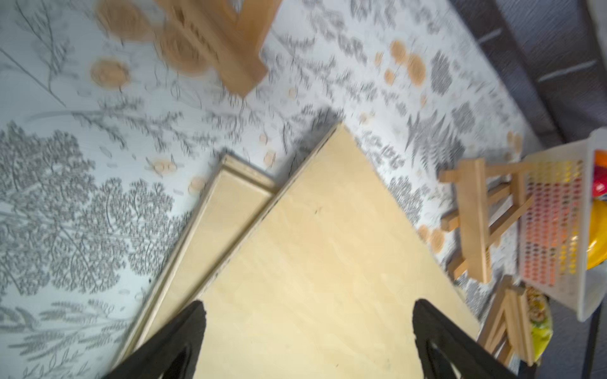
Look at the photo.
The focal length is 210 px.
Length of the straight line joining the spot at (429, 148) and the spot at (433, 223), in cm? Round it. ~11 centimeters
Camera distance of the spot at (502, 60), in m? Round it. ~0.42 meters
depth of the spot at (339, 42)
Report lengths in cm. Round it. ~24 centimeters
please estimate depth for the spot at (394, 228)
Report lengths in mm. ~282 millimeters
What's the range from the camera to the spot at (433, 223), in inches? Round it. ~14 inches
